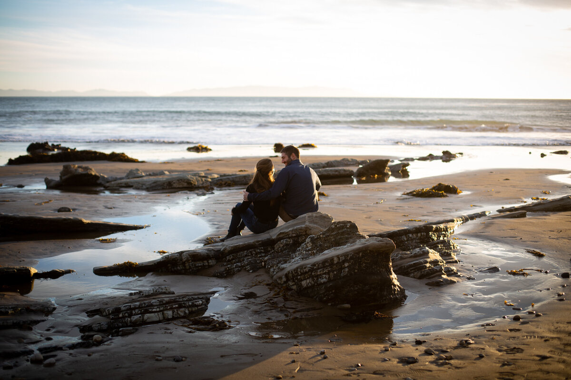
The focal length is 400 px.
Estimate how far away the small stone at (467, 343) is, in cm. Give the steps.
Edges: (458, 342), (474, 342)
Real size ≈ 14.5 cm
Size in pixels = 474 - 458 = 16 px
Depth = focal length * real size / size in pixels = 400 * 14.5 / 16 = 362.5 cm
